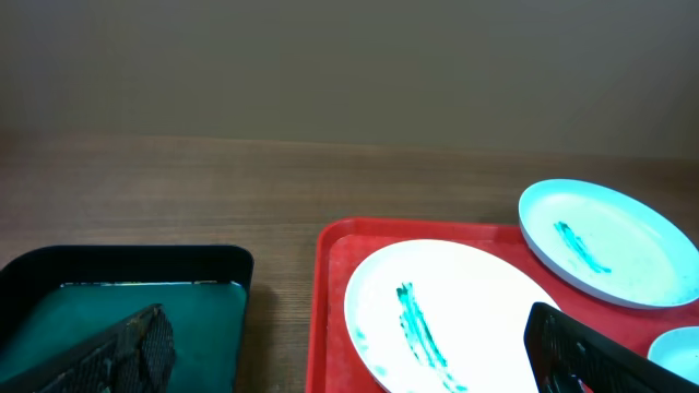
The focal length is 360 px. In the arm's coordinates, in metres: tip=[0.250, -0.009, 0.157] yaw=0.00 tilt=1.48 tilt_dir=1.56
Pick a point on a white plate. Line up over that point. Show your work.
White plate: pixel (673, 353)
Spot straight below the gripper: below the picture
Offset right in the picture ≈ 0.282 m
Offset up in the picture ≈ 0.118 m
Picture right, in the arm's axes = (cos(yaw), sin(yaw)) = (cos(0.00), sin(0.00)) = (1.000, 0.000)
Picture up, in the arm's axes = (-sin(yaw), cos(yaw)) = (0.000, 1.000)
Move = offset right * picture right + offset up * picture up = 0.282 * (1.000, 0.000) + 0.118 * (0.000, 1.000) = (0.282, 0.118) m
Goal = tip + move = (0.250, -0.009) + (0.282, 0.118) = (0.532, 0.109) m
Length of the move = sqrt(0.282^2 + 0.118^2) = 0.306 m
Lined up before moving (within 0.02 m)? 0.306 >= 0.02, so no
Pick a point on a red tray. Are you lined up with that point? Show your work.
Red tray: pixel (355, 236)
Spot straight below the gripper: below the picture
Offset right in the picture ≈ 0.021 m
Offset up in the picture ≈ 0.256 m
Picture right, in the arm's axes = (cos(yaw), sin(yaw)) = (cos(0.00), sin(0.00)) = (1.000, 0.000)
Picture up, in the arm's axes = (-sin(yaw), cos(yaw)) = (0.000, 1.000)
Move = offset right * picture right + offset up * picture up = 0.021 * (1.000, 0.000) + 0.256 * (0.000, 1.000) = (0.021, 0.256) m
Goal = tip + move = (0.250, -0.009) + (0.021, 0.256) = (0.271, 0.247) m
Length of the move = sqrt(0.021^2 + 0.256^2) = 0.257 m
Lined up (within 0.02 m)? 0.257 >= 0.02, so no
